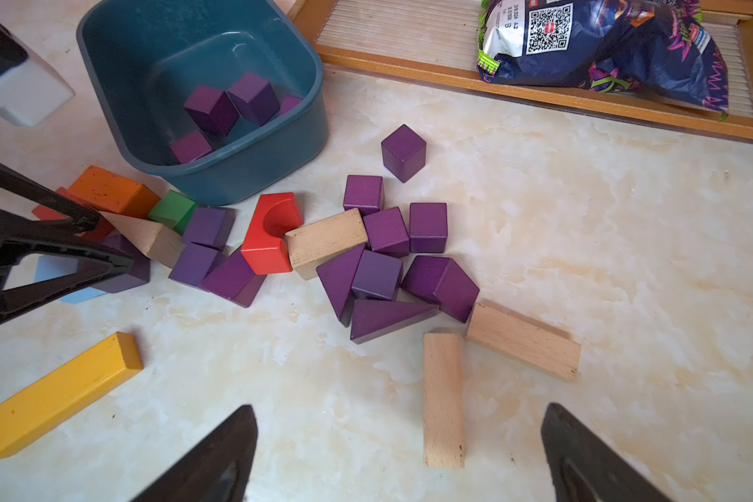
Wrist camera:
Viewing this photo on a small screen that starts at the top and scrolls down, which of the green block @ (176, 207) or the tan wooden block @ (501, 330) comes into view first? The green block
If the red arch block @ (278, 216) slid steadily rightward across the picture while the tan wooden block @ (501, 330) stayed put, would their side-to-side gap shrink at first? Yes
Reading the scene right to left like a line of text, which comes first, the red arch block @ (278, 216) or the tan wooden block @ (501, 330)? The tan wooden block
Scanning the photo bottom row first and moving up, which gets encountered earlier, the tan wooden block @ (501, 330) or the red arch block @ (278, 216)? The tan wooden block
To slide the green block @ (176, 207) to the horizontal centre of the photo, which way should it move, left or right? Right
